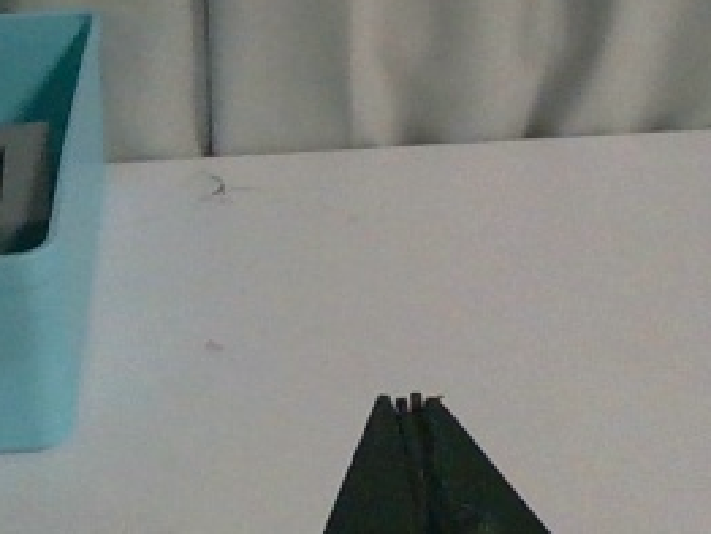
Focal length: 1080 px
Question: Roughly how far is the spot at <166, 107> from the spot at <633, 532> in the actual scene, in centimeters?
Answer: About 34.9 cm

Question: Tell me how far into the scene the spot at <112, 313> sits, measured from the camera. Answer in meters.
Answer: About 0.516 m

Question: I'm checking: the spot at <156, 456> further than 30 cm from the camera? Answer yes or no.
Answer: Yes

